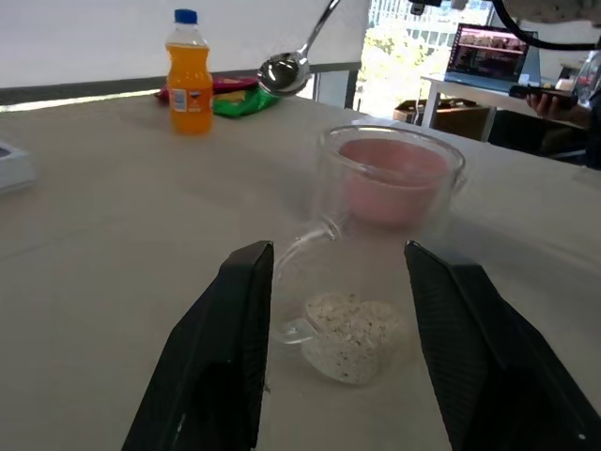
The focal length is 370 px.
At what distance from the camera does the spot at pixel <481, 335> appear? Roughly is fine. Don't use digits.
six centimetres

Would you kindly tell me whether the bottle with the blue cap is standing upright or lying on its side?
The bottle is standing upright.

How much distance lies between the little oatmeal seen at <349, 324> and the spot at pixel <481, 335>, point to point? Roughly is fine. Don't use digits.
sixteen centimetres

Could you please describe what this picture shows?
A dark two-fingered gripper is in front of a clear cup with a pale, speckled substance in it, with another clear container holding something pink, a metal ladle, a bottle of orange liquid and some colourful packages on or above a pale table, and a laptop in the background.

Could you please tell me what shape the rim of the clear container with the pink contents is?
The rim is round.

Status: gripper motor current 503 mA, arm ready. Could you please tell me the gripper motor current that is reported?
The reported gripper motor current is 503 mA.

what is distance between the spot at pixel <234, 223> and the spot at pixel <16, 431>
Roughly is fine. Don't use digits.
twenty centimetres

